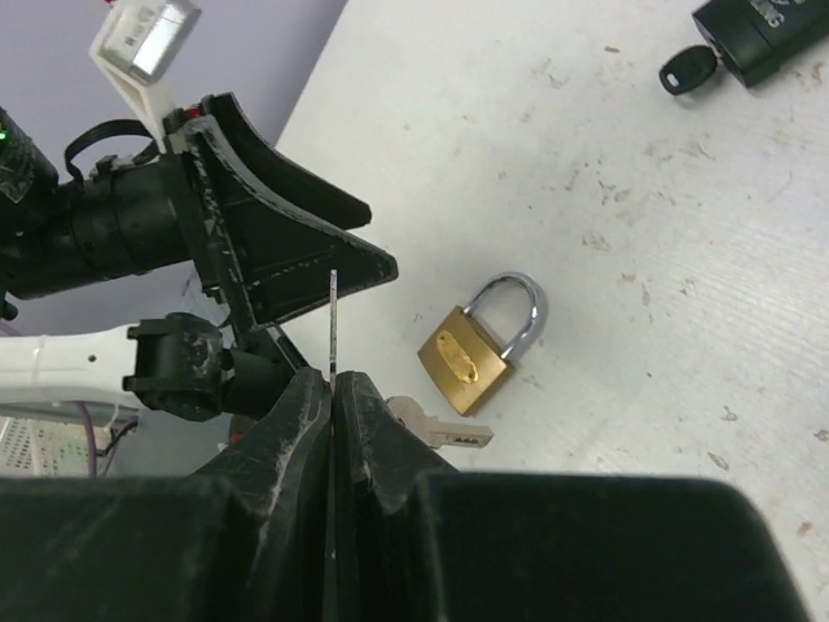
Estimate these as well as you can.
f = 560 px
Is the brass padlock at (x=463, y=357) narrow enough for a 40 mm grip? no
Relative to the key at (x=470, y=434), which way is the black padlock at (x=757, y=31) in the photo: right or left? right
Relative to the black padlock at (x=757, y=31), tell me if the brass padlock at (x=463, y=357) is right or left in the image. left
